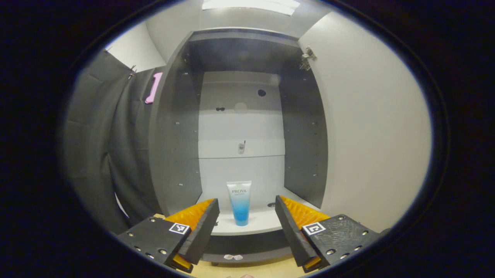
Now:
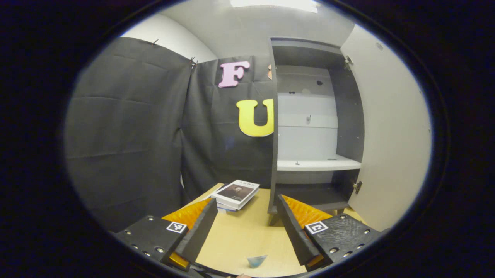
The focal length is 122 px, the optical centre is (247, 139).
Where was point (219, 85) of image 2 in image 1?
[146, 100]
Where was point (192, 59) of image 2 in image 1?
[132, 68]
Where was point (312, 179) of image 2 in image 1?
hidden
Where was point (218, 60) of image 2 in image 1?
[154, 69]
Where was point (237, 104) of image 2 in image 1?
hidden
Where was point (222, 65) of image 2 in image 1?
[155, 75]
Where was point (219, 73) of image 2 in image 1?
[149, 85]
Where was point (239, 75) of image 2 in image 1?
hidden
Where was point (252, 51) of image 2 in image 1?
hidden
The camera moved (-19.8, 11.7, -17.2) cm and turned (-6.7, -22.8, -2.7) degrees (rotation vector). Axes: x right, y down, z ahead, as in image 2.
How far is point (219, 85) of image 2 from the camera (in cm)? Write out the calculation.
In image 1: (146, 100)
Lens distortion: too large to triangulate
Depth by eye ≈ 105.7 cm
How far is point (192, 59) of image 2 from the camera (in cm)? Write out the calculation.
In image 1: (132, 68)
Lens distortion: too large to triangulate
Depth by eye ≈ 107.9 cm
